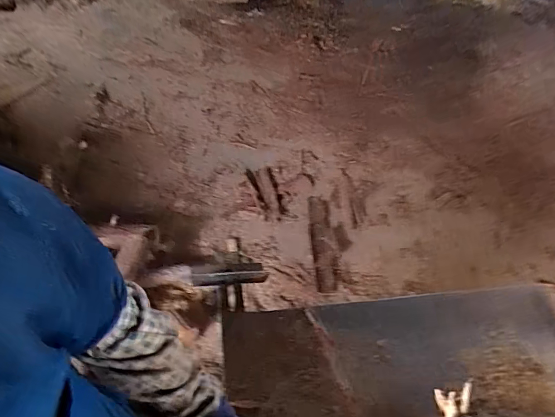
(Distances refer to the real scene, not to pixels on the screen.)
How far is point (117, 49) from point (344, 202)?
1.495m

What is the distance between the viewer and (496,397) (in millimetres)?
746

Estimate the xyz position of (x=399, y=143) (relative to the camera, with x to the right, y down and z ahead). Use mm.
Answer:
(651, -346, 2083)

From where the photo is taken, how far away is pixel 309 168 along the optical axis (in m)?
1.967

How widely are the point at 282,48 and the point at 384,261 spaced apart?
139.2cm

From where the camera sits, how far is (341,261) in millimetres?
1711

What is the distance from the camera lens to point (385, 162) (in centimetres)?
203.1

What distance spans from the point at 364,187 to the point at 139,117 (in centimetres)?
118.5

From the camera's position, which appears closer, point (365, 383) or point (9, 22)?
point (365, 383)

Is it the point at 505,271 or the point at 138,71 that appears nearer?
the point at 505,271

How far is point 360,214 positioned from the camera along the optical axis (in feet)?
6.175

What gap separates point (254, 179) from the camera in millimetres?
1899

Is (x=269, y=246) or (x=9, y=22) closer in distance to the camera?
(x=269, y=246)

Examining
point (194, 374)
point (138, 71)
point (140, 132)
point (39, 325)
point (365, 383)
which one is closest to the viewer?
point (39, 325)

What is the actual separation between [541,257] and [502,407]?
1342 mm

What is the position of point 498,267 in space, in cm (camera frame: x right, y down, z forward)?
(100.1, 26.9, 177.3)

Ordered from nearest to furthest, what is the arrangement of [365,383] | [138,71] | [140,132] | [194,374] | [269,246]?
[194,374]
[365,383]
[269,246]
[140,132]
[138,71]

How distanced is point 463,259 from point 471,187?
1.388 feet

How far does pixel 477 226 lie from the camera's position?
1883 mm

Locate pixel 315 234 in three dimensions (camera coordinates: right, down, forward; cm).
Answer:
(17.0, 11.8, 175.0)

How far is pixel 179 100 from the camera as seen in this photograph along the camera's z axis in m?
2.051

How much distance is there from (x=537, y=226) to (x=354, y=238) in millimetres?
902

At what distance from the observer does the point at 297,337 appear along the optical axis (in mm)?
773
